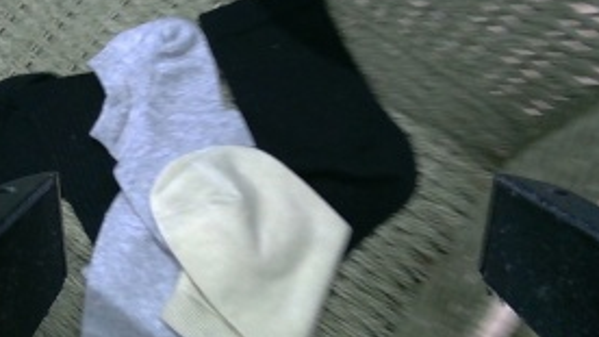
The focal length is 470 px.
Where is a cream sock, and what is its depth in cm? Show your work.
Position in the image: (250, 238)
Endpoints: (168, 246), (319, 307)
Size in pixels = √((319 − 168)² + (307 − 246)²) = 163 px
Real size ≈ 8.1 cm
Depth = focal length × real size ÷ size in pixels = 470 × 8.1 ÷ 163 = 23.4 cm
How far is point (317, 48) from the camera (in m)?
0.270
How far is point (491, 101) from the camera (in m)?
0.262
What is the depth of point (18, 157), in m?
0.259
